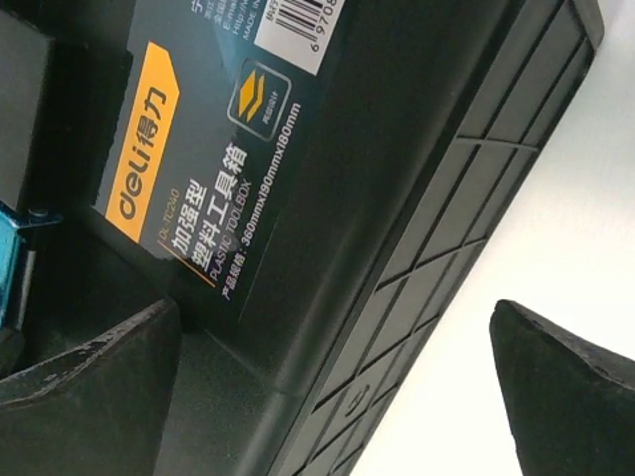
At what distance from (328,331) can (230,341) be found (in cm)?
2.6

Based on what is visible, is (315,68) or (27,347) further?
(27,347)

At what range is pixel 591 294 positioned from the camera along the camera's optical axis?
0.199 metres

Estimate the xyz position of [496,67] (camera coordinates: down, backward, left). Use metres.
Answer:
(-0.035, -0.104, -0.036)

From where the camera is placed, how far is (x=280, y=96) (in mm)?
113

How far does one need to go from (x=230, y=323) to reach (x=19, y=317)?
3.19 inches

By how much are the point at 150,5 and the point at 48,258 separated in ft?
0.267

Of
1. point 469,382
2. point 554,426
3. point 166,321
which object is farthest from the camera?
point 469,382

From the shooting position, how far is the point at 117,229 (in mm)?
144

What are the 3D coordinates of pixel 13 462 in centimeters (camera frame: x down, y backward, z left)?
(3.1, -7.3, 4.2)

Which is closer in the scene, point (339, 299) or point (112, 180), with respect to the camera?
point (339, 299)

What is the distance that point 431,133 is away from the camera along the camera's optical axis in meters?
0.102

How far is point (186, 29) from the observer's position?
0.123 metres

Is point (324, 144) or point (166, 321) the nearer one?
point (324, 144)

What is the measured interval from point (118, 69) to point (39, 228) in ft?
0.171

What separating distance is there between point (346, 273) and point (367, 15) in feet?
0.171

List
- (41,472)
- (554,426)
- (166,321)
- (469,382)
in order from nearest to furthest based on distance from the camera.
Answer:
(41,472), (554,426), (166,321), (469,382)

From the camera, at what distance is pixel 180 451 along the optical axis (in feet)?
0.471

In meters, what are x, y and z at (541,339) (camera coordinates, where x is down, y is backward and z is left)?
(0.023, -0.114, -0.050)

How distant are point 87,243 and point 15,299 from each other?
32 millimetres

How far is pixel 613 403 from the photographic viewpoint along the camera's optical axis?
0.083 metres

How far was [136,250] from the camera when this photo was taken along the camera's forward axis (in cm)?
14.2

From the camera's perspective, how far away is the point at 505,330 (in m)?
0.138
